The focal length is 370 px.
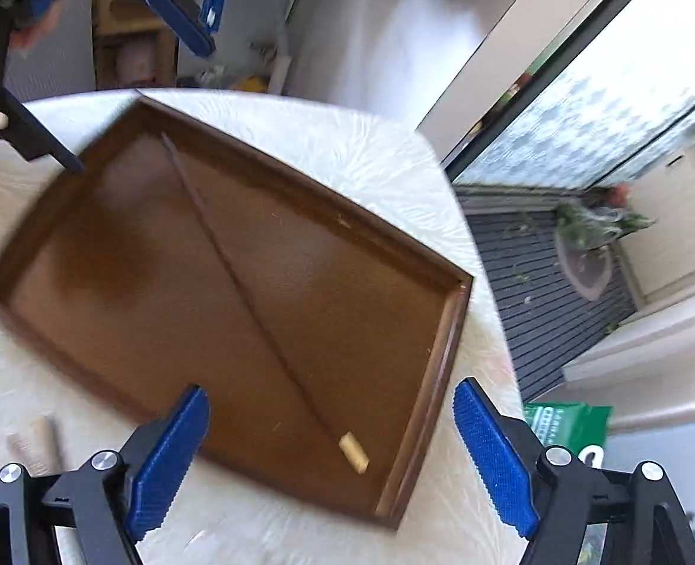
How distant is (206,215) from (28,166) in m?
0.15

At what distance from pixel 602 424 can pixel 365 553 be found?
62.4cm

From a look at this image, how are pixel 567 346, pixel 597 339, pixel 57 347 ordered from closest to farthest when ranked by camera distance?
pixel 57 347, pixel 567 346, pixel 597 339

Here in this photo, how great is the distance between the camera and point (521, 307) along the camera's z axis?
42.97 inches

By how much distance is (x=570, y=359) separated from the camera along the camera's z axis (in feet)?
3.62

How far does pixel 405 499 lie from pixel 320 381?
81 mm

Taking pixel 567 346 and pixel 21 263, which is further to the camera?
pixel 567 346

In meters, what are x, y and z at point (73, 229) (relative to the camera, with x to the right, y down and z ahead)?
(-0.161, -0.032, 0.169)

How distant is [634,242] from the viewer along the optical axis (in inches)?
55.38

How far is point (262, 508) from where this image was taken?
16.5 centimetres

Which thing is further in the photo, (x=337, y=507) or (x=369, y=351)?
(x=369, y=351)

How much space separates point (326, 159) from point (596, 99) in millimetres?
847

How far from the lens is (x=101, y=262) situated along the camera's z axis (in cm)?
17.0

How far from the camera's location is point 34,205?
149mm

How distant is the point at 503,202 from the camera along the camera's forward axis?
114.6 centimetres

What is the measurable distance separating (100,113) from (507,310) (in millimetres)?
1119

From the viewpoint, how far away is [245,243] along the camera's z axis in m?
0.21

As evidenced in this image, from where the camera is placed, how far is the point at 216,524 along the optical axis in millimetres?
152

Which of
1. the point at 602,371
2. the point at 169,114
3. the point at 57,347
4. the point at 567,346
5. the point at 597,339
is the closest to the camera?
the point at 57,347

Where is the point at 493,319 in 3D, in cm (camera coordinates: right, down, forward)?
(11.5, 2.9, 27.1)

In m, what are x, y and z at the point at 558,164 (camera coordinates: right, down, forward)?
(0.695, -0.384, 1.006)

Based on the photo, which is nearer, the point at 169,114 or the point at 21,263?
the point at 21,263

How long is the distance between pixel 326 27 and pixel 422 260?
84.1cm
